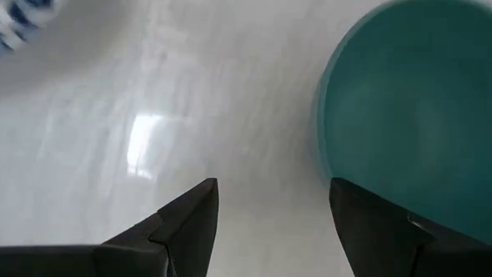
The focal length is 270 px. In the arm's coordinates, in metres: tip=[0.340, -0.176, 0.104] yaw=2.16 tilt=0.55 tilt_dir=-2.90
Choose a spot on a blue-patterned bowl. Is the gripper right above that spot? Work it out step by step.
Blue-patterned bowl: at (17, 12)
Going straight down, the gripper lands at: (240, 190)
Offset right in the image ≈ -0.129 m
Offset up in the image ≈ 0.095 m
Image right, in the arm's axes = (cos(yaw), sin(yaw)) = (cos(2.16), sin(2.16)) = (-0.556, 0.831)
Image up, in the arm's axes = (-sin(yaw), cos(yaw)) = (-0.831, -0.556)
Move = offset right · image right + offset up · image up = -0.129 · (-0.556, 0.831) + 0.095 · (-0.831, -0.556) = (-0.007, -0.160) m
New position = tip + move = (0.340, -0.176) + (-0.007, -0.160) = (0.333, -0.336) m
Length of the move = √((-0.007)² + (-0.160)²) = 0.160 m
Lined up (within 0.02 m)? 0.160 ≥ 0.02, so no
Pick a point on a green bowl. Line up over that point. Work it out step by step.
Green bowl: at (414, 112)
Going straight down, the gripper lands at: (240, 190)
Offset right in the image ≈ 0.128 m
Offset up in the image ≈ 0.056 m
Image right, in the arm's axes = (cos(yaw), sin(yaw)) = (cos(2.16), sin(2.16)) = (-0.556, 0.831)
Image up, in the arm's axes = (-sin(yaw), cos(yaw)) = (-0.831, -0.556)
Move = offset right · image right + offset up · image up = 0.128 · (-0.556, 0.831) + 0.056 · (-0.831, -0.556) = (-0.118, 0.075) m
New position = tip + move = (0.340, -0.176) + (-0.118, 0.075) = (0.222, -0.101) m
Length of the move = √((-0.118)² + 0.075²) = 0.140 m
Already lined up (within 0.02 m)? 0.140 ≥ 0.02, so no
